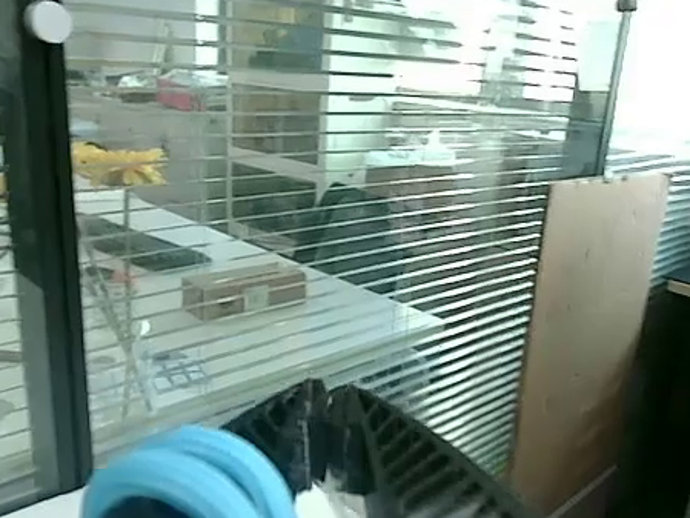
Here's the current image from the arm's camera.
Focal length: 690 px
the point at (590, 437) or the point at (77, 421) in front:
the point at (77, 421)
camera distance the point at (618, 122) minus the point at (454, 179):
8.9 inches
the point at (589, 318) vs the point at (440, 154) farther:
the point at (589, 318)
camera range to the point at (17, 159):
22.5 inches
